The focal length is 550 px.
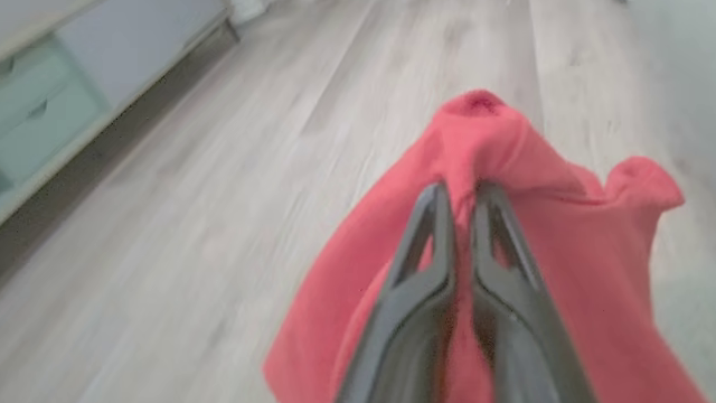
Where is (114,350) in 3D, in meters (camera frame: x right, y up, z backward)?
(-0.492, -0.304, -1.251)

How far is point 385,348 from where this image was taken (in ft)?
0.23

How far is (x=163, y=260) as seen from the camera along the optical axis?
1455 millimetres

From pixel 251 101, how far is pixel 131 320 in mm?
1031

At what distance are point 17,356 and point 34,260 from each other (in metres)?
0.46

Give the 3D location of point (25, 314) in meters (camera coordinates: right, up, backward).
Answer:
(-0.824, -0.278, -1.545)

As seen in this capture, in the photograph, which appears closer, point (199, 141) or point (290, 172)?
point (290, 172)

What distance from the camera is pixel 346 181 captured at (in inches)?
53.75

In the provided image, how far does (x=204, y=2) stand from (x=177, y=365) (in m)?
2.08

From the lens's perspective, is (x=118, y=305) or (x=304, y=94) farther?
(x=304, y=94)

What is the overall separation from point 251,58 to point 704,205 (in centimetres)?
214.7

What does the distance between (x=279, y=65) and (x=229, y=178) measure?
32.84 inches

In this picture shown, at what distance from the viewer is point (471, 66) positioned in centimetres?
159.0

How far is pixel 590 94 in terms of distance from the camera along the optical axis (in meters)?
1.21

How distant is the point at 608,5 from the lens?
1.53m

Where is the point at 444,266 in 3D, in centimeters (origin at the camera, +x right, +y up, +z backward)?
(1.4, -1.0, -8.5)

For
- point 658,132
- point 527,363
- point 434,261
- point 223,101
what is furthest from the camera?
point 223,101

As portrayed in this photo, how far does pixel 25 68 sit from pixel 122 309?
0.96m

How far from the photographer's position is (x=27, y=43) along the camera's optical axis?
6.045ft

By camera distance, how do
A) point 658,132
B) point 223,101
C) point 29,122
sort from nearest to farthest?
point 658,132 < point 29,122 < point 223,101

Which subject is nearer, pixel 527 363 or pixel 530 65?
pixel 527 363

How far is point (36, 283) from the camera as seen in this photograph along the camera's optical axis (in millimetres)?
1657

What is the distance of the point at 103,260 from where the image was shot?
1.60 meters
